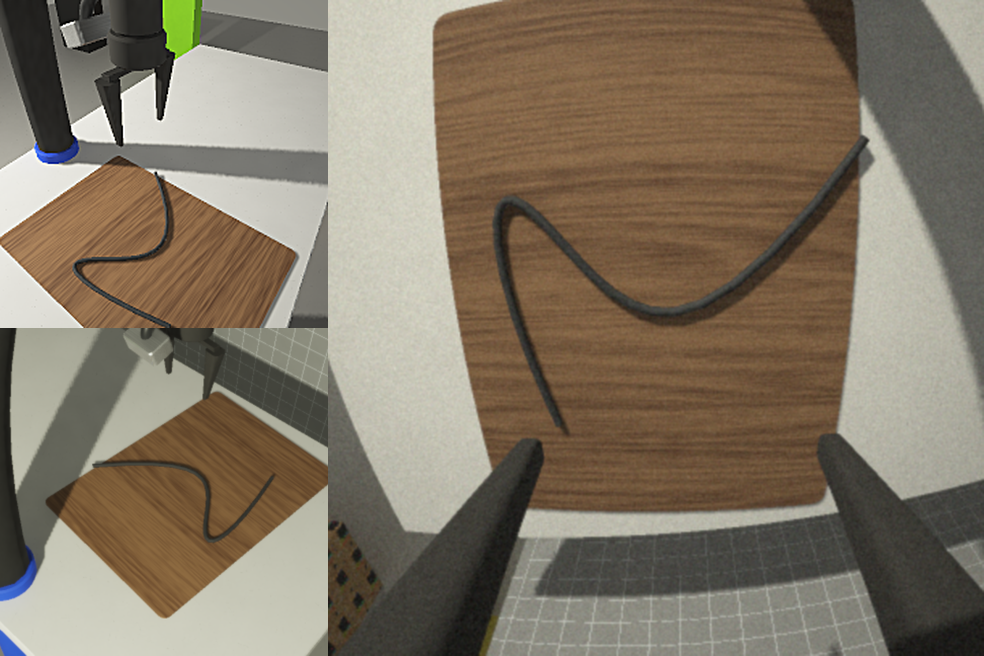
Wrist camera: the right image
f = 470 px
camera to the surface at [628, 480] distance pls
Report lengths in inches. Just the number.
14.1
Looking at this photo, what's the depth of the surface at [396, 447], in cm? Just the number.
36.4
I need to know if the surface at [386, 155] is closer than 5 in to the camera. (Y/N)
N.
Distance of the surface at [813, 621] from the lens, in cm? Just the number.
50.6
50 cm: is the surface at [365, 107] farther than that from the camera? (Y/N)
N.
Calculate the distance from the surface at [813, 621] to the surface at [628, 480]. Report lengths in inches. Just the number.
15.0
